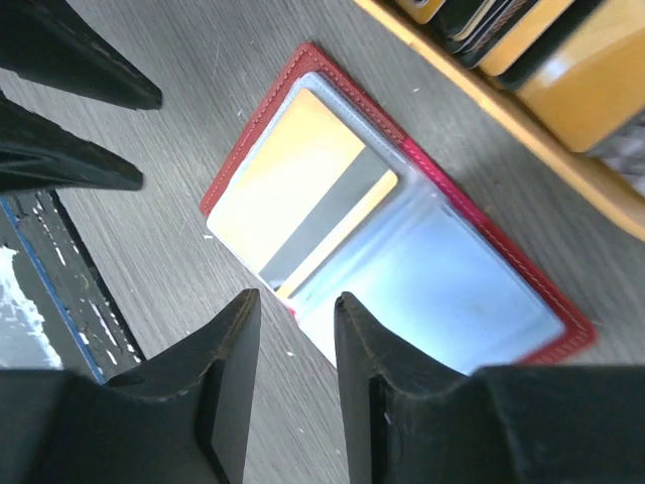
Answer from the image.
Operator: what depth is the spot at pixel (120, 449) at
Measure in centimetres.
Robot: 4.3
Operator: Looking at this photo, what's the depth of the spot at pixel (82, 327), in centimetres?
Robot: 33.5
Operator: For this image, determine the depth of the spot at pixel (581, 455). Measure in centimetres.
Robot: 3.1
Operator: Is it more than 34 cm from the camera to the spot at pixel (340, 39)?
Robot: No.
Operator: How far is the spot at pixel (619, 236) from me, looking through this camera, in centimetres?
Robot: 14.9
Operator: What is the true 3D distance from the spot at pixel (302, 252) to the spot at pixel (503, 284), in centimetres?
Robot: 8.5
